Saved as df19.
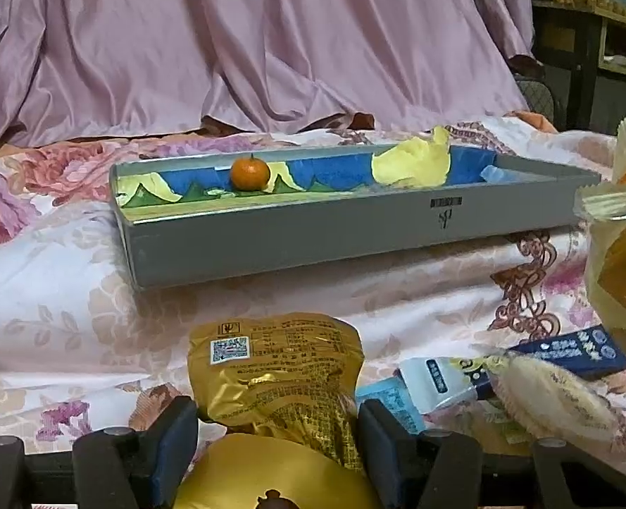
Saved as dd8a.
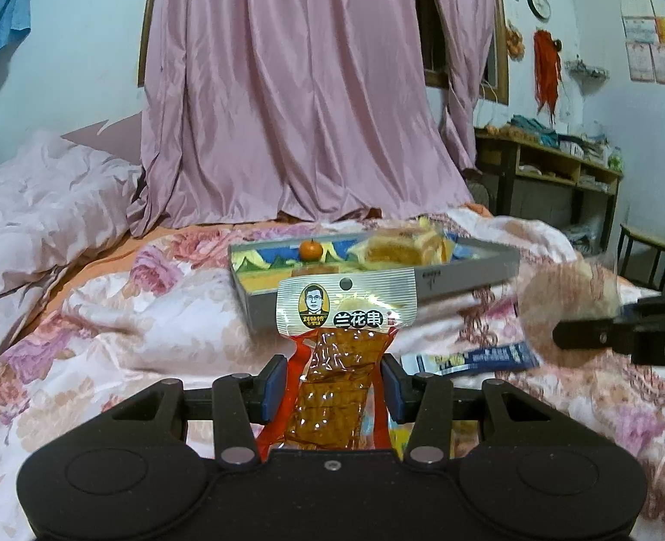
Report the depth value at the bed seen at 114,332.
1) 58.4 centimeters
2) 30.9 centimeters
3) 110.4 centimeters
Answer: 2)
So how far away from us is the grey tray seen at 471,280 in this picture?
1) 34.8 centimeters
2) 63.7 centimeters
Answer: 1)
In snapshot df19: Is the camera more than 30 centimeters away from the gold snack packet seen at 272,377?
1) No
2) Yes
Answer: 1)
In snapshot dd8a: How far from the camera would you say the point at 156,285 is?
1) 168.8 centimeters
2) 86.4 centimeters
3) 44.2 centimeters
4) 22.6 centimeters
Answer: 3)
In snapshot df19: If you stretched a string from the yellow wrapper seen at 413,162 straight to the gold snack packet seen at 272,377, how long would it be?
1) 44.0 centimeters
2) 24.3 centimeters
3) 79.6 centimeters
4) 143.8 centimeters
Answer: 1)
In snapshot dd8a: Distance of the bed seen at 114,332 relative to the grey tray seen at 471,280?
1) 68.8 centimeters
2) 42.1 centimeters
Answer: 2)
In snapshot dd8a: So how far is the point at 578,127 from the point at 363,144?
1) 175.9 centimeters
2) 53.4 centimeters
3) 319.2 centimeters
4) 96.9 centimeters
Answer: 1)
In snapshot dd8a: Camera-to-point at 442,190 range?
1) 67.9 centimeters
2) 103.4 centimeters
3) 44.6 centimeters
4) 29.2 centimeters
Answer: 2)
